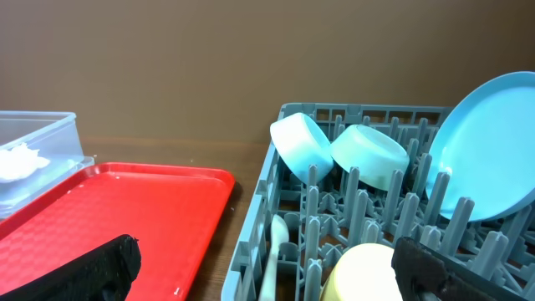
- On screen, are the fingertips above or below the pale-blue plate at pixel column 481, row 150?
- Below.
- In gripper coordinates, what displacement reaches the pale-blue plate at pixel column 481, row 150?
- 275 mm to the right, 72 mm down and 241 mm forward.
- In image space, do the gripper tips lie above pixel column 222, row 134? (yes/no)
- No.
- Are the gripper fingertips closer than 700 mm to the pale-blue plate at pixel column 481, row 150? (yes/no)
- Yes.
